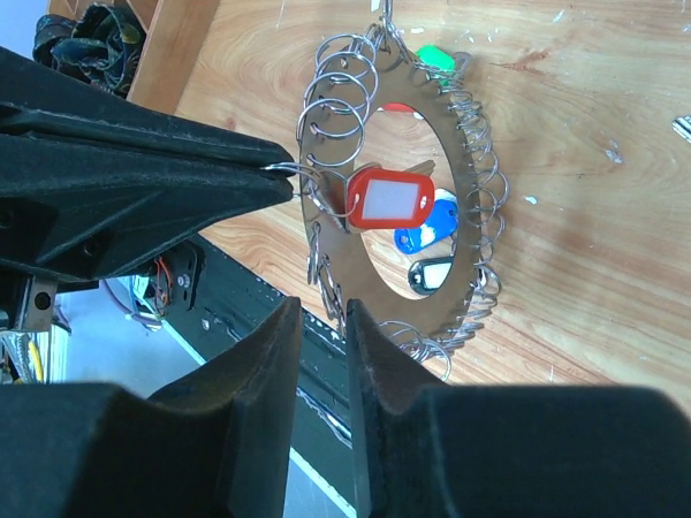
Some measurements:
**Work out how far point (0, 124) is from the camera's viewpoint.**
Roughly 4.0 in.

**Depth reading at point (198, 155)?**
Roughly 4.8 in.

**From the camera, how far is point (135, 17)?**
Roughly 15.8 in.

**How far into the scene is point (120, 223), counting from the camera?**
Roughly 5.7 in.

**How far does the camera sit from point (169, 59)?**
Roughly 16.2 in.

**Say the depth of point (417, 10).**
Roughly 10.5 in.

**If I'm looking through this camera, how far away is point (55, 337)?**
Roughly 31.1 in.

